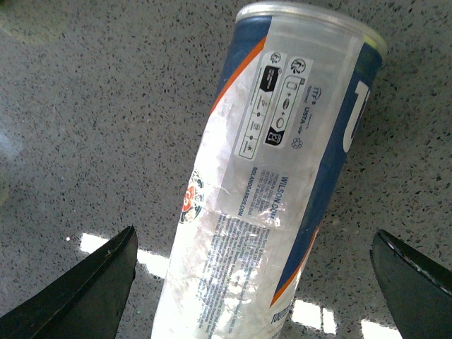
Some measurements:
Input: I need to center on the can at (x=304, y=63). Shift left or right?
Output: right
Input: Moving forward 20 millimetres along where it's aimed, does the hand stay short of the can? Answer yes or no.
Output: yes
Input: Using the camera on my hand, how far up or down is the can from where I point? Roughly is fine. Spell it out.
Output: up by fifty-three millimetres
